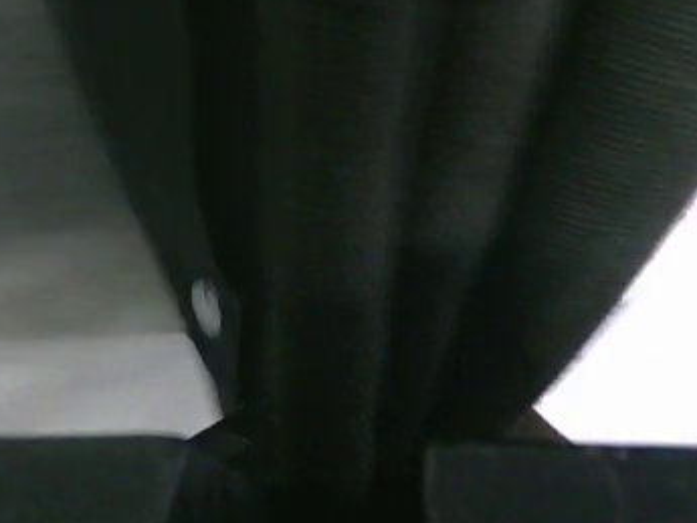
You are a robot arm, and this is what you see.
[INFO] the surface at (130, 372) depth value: 9.2 in
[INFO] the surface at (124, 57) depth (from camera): 6.4 in
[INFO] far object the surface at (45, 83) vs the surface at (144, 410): the surface at (144, 410)
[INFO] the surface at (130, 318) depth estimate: 8.9 in
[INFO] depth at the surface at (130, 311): 8.8 in
